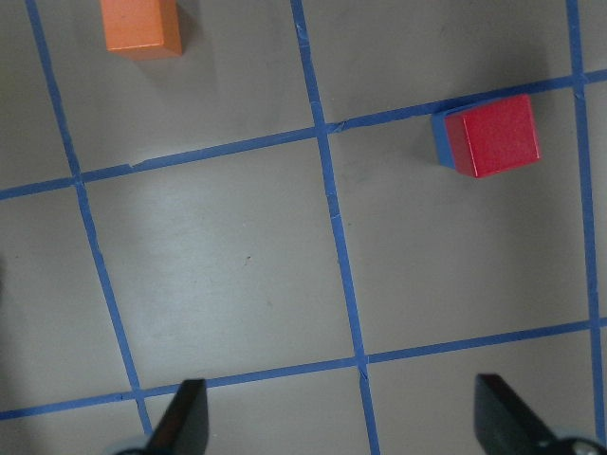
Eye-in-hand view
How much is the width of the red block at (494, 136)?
Looks like 0.062 m.

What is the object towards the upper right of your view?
It is a block with a red top and a blue side.

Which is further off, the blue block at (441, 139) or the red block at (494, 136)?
The blue block is further.

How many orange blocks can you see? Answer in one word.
One

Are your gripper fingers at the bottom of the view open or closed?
Open, spread apart

